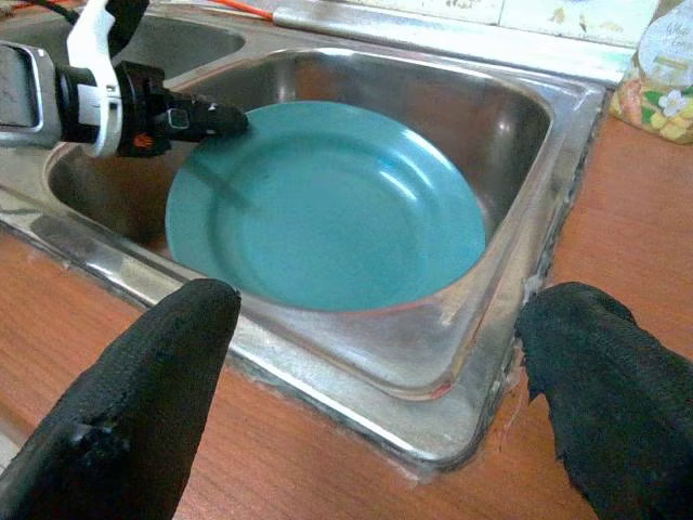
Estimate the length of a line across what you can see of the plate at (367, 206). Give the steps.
Actual size ≈ 22.0 cm
Opposite edges: (167, 206), (478, 206)
Size in pixels = 478 − 167 = 311 px
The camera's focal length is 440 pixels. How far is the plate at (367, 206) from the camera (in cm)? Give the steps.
Depth = focal length × actual size ÷ size in pixels = 440 × 22.0 ÷ 311 = 31.1 cm
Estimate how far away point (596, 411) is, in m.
0.074
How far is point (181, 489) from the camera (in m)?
0.076
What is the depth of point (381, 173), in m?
0.361
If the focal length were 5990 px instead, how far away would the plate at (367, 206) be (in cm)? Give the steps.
Depth = focal length × actual size ÷ size in pixels = 5990 × 22.0 ÷ 311 = 423.7 cm
